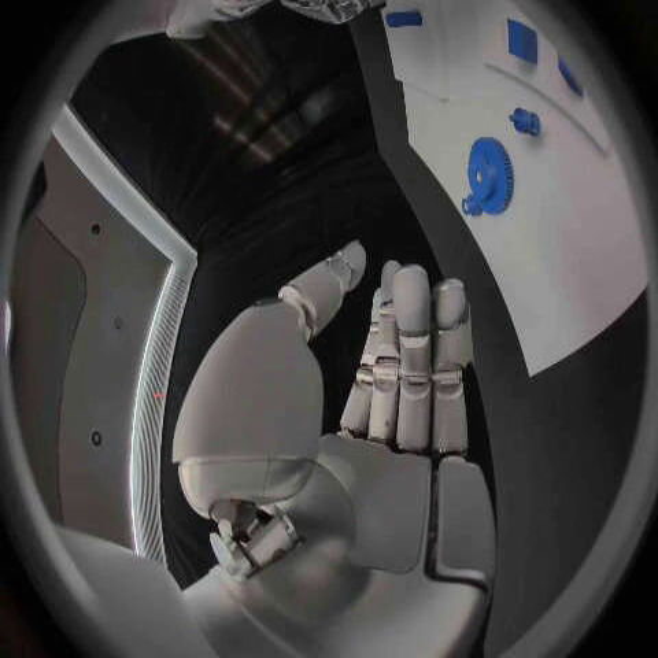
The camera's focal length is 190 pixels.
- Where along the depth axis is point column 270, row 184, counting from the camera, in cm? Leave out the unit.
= 126.3
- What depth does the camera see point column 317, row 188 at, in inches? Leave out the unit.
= 43.7
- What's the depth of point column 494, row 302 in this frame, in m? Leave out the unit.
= 0.184
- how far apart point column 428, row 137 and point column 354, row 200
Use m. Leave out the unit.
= 0.803
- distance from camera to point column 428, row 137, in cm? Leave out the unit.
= 21.0
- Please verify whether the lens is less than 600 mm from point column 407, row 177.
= yes
